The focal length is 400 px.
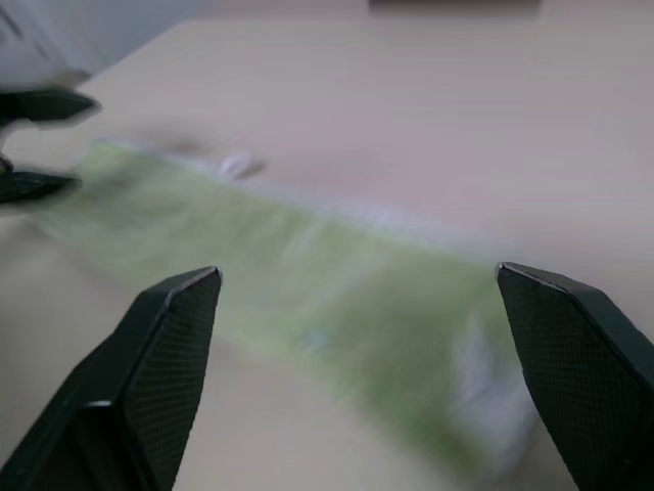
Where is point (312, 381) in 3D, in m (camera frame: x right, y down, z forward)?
(-0.004, 0.060, 0.178)

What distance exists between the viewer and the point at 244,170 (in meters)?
0.32

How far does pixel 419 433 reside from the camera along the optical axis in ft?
0.48

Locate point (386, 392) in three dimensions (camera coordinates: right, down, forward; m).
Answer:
(0.027, 0.060, 0.164)

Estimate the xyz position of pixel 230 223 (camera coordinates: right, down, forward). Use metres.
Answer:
(-0.062, -0.015, 0.276)

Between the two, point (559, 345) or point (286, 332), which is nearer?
point (559, 345)

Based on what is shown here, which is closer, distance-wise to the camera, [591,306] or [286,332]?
[591,306]

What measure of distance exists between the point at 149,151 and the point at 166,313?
364 mm

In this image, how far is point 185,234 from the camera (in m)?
0.28

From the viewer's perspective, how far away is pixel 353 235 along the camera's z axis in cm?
23.5

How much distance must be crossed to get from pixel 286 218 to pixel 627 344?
0.21m

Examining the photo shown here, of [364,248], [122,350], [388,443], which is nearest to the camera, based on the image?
[122,350]

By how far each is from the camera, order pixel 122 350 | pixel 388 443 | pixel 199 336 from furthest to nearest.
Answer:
pixel 388 443
pixel 199 336
pixel 122 350

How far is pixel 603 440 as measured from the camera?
64 millimetres

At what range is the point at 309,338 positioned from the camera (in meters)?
0.20

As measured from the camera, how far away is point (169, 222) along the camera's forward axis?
299mm

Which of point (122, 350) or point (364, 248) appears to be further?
point (364, 248)

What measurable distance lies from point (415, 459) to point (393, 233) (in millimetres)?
118

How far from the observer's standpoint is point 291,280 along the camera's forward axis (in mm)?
227

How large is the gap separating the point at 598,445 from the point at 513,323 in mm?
33

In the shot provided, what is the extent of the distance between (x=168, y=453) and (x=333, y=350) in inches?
4.87

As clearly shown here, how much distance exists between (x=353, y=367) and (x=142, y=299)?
0.402 feet

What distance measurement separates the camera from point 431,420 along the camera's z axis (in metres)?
0.15
